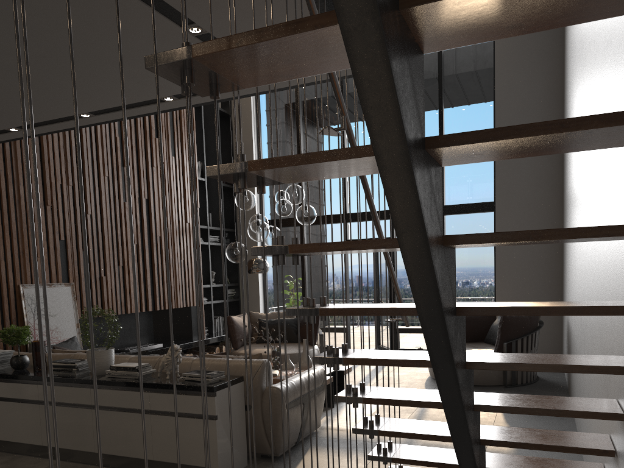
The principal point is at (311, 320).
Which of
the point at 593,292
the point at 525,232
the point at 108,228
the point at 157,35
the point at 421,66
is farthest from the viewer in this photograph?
the point at 108,228

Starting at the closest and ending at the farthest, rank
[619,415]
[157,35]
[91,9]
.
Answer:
[619,415] < [91,9] < [157,35]

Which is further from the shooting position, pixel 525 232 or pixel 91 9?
pixel 91 9

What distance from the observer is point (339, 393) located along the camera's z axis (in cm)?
253

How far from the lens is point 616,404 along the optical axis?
7.06 feet

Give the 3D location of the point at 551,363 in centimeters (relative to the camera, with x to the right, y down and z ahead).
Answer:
(85, 15, 190)

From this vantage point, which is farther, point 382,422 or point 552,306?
point 382,422

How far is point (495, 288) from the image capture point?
341 inches

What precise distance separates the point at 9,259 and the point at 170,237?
2790 mm

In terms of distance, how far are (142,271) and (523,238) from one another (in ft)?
22.3

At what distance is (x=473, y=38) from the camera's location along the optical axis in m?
1.19

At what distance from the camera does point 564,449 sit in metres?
2.34

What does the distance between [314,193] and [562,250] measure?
433 centimetres

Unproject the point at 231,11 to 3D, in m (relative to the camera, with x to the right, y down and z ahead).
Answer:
(-0.36, -1.40, 2.41)

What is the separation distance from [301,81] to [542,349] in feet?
21.3

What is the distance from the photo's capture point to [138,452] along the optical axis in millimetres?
4029

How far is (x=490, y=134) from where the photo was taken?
123 centimetres

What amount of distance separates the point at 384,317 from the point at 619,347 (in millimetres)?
7731

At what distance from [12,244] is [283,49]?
5.50m

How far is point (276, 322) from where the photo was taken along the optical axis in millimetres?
8301

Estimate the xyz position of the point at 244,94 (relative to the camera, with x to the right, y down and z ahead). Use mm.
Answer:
(-444, -1489, 3514)

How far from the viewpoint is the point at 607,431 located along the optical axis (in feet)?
8.45
